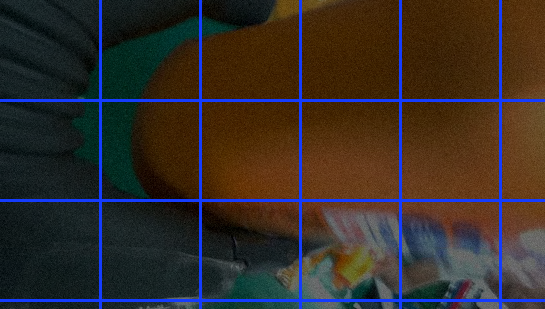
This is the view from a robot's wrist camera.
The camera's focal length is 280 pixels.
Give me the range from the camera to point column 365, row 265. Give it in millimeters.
527 millimeters
